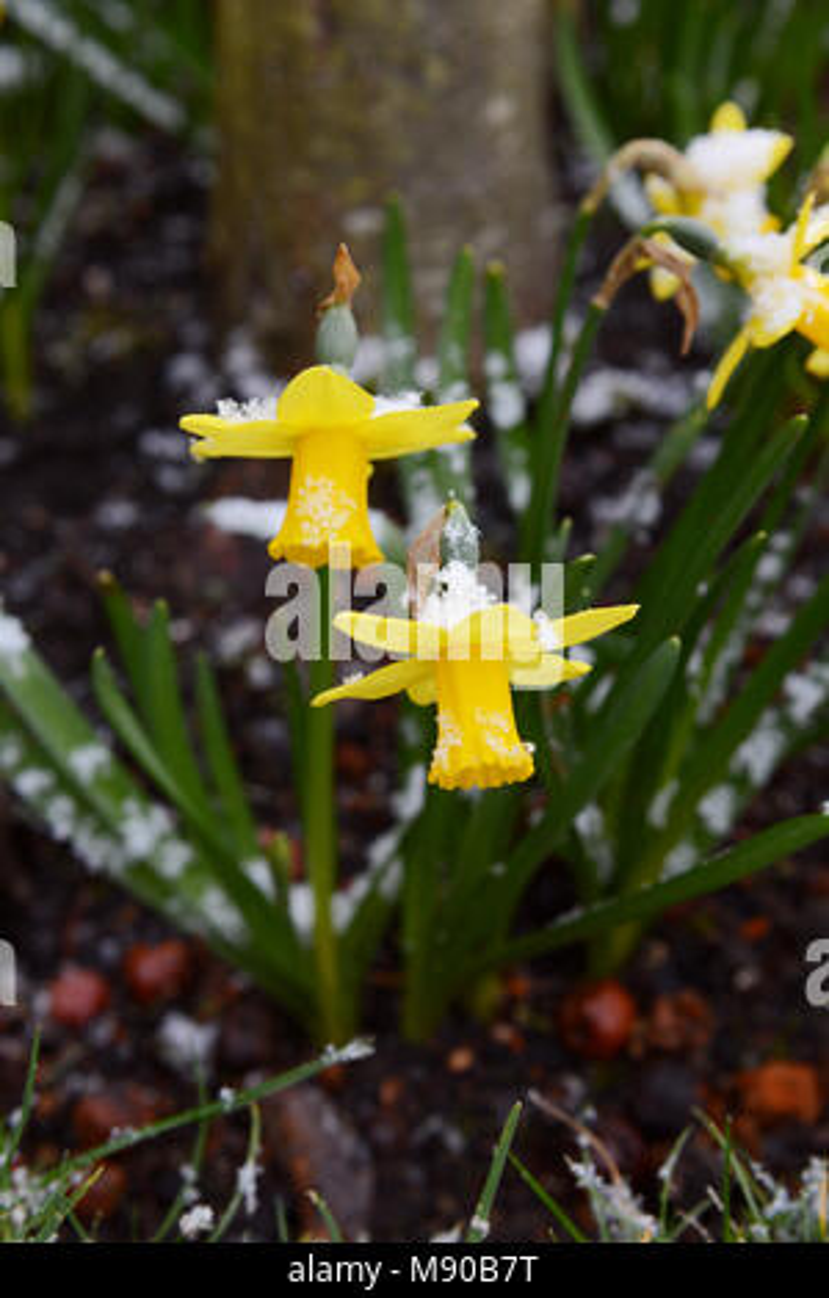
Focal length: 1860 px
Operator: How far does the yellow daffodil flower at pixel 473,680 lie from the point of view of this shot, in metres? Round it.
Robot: 0.35m.
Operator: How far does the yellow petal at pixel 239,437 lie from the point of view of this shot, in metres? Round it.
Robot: 0.35m.
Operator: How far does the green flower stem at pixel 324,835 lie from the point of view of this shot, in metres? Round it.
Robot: 0.43m.
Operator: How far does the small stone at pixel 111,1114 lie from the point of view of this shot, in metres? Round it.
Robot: 0.47m.
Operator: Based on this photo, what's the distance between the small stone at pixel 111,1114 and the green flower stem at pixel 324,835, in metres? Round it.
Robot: 0.10m.
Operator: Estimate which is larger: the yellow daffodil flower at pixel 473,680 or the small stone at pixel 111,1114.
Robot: The yellow daffodil flower.
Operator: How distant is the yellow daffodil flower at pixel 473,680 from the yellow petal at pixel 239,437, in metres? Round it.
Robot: 0.06m.
